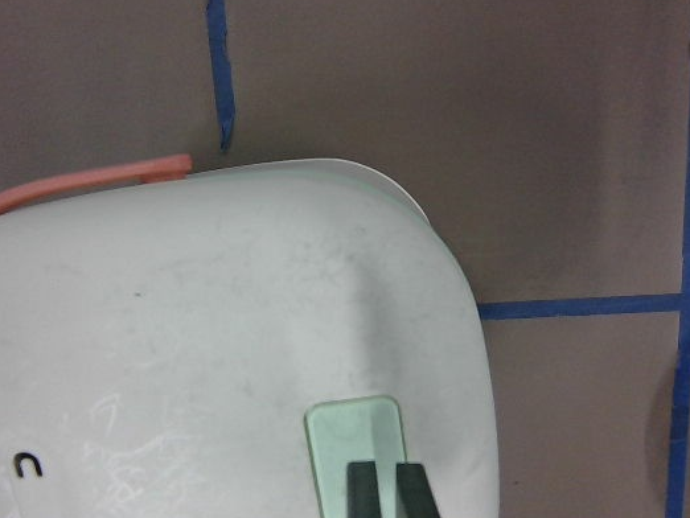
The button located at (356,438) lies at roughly one hundred sixty-three millimetres from the camera.
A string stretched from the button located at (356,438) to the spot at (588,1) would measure two hundred fifty-four millimetres.
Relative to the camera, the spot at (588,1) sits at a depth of three hundred four millimetres.
